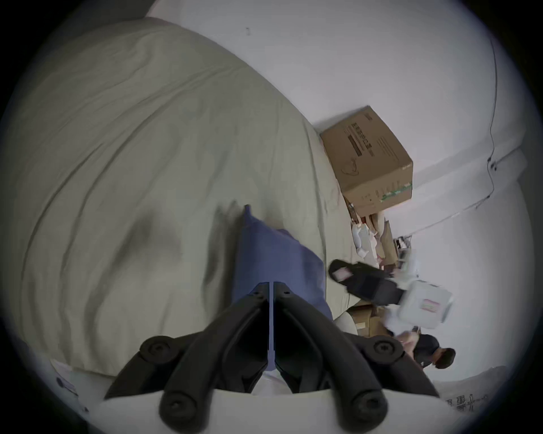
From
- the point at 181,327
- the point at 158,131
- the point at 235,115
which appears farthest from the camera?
the point at 235,115

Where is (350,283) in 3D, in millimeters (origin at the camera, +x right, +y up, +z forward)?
(131, -111, 235)

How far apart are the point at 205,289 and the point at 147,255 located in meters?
0.07

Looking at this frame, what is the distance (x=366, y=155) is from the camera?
853mm

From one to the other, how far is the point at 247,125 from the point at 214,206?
25.1cm

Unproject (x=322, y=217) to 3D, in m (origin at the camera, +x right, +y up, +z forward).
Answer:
(0.157, -0.001, 0.480)

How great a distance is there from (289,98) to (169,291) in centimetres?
117.1

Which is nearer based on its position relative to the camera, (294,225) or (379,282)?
(379,282)

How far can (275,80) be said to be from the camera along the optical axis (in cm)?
75.8

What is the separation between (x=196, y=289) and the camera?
149 millimetres

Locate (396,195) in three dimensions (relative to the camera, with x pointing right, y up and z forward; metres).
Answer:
(0.913, 0.162, 0.937)

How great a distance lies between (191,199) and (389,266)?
1981 mm

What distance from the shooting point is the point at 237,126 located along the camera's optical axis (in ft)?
1.01

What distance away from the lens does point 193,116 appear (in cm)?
22.3

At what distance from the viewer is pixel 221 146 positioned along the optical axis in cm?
25.2

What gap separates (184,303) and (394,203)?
4.585 feet

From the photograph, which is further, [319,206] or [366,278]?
[319,206]

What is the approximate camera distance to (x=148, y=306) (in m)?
0.10

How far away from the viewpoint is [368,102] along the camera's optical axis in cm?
87.4

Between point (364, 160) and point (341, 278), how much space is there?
0.89 m

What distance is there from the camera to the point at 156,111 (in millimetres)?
167

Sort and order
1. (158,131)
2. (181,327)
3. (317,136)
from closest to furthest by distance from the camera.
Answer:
(181,327) < (158,131) < (317,136)

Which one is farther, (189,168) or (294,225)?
(294,225)
